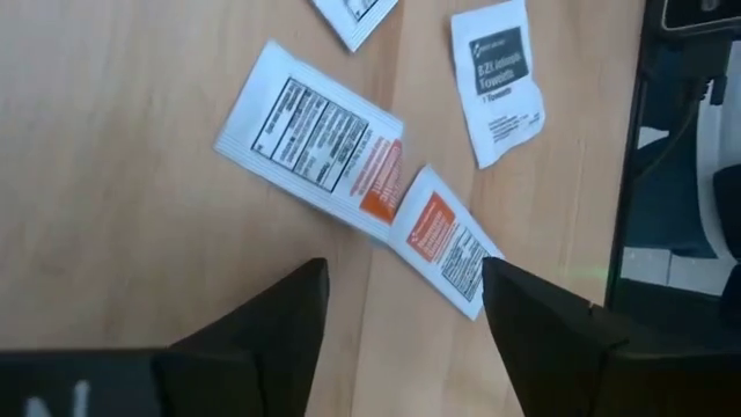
If the gripper drifted off the orange-printed packet near (441,242) and ended up over the white packet near (307,134), which way did it drift, left or right? left
If a gradient fades the image to black at its top edge, which of the orange-printed packet near (441,242) or the white packet near (307,134) would be dimmed more? the white packet
Would it be false to say the white packet near (307,134) is to the left of the orange-printed packet near (441,242) from the camera's view? no
